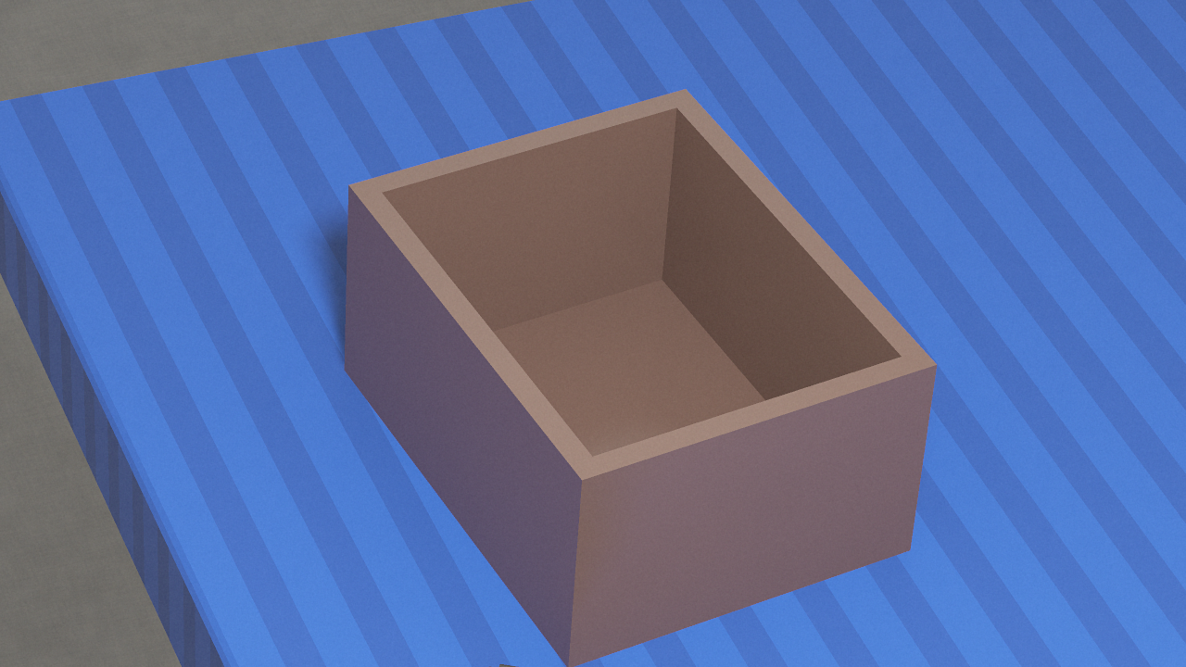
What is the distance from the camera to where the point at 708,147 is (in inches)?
33.75

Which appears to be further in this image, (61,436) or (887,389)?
(61,436)

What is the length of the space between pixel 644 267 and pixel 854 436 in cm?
9.9

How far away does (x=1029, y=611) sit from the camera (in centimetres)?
82.6

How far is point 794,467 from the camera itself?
31.61 inches

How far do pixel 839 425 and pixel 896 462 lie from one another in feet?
0.070

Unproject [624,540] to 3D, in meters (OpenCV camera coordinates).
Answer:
(0.006, 0.040, 0.791)

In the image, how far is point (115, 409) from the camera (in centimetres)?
85.7

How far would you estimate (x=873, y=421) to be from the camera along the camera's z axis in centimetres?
80.6

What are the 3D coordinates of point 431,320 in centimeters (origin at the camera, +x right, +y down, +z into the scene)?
(-3.2, -0.3, 81.9)

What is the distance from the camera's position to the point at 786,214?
0.840 meters

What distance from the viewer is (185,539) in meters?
0.828

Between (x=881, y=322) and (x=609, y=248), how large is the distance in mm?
87

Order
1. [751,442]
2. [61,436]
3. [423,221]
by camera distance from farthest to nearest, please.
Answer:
[61,436] > [423,221] > [751,442]

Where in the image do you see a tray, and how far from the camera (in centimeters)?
(628,349), 87.6 centimeters

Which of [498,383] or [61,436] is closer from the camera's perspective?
[498,383]

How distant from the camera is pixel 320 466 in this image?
84.7 cm

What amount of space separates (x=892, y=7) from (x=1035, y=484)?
170 mm
